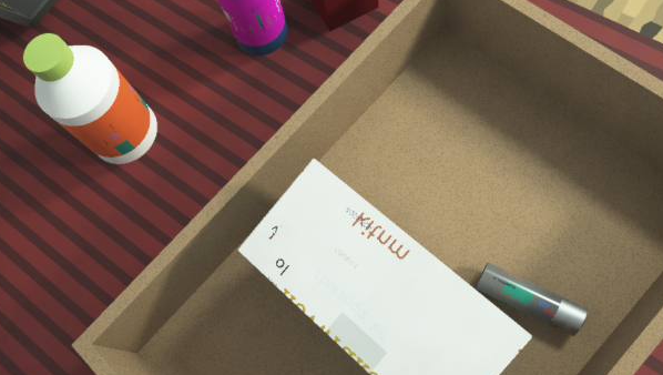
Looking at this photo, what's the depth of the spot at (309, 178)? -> Depth: 36.3 cm.
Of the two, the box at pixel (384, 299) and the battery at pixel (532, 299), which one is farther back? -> Farther: the battery
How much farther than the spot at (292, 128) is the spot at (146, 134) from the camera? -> Looks like 8.1 cm.
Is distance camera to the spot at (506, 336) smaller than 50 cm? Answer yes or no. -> yes
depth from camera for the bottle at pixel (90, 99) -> Looks like 42.1 cm.
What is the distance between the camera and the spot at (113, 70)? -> Roughly 43.9 cm.
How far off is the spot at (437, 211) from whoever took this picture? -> The spot at (437, 211) sits about 45.8 cm away.
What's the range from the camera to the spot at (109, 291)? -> Roughly 46.7 cm.
